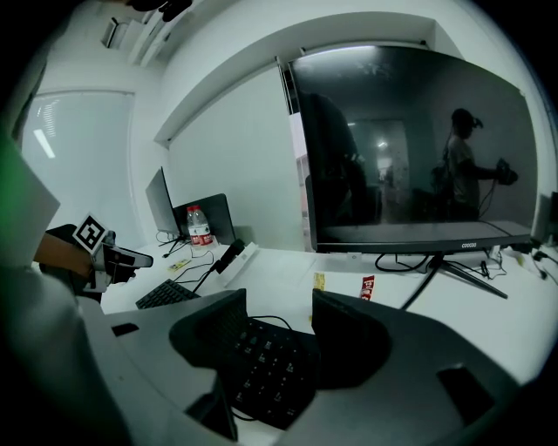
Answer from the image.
Prompt: How far off is the point at (257,111) from whoever took this picture?
Response: 21.6 inches

Prompt: Please estimate how far the point at (272,113) lies from the point at (257,111).
Response: 3.7 inches

Prompt: Nearer to camera: the point at (317,107), or the point at (277,157)?
Response: the point at (317,107)

Prompt: How far does the point at (252,143) lie from the point of view of this shot?
Response: 24.2 inches

Prompt: What distance separates the point at (206,234) from the camera?
Response: 22.3 inches

Prompt: From the camera's point of view, is the point at (272,113) more than 9 inches away? (Y/N)
Response: Y

Prompt: How far back from the lens is the point at (357,142)?
Response: 6.2 inches

